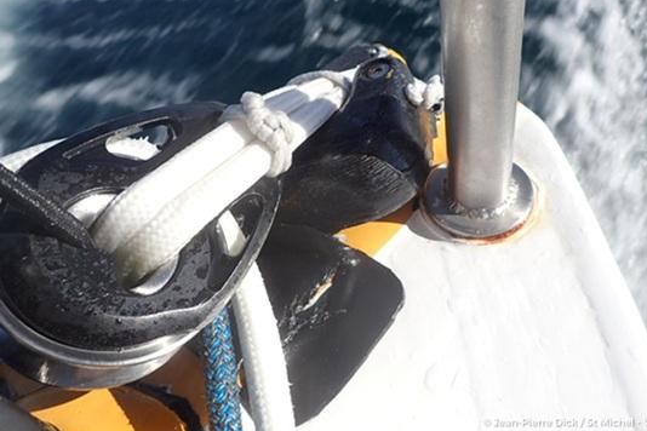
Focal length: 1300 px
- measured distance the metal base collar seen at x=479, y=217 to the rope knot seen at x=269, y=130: 209 mm
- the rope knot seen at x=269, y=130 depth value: 711 mm
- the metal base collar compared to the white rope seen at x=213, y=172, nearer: The white rope
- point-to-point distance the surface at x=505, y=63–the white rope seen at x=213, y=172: 193 mm
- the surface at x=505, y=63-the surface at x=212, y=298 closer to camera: The surface at x=212, y=298
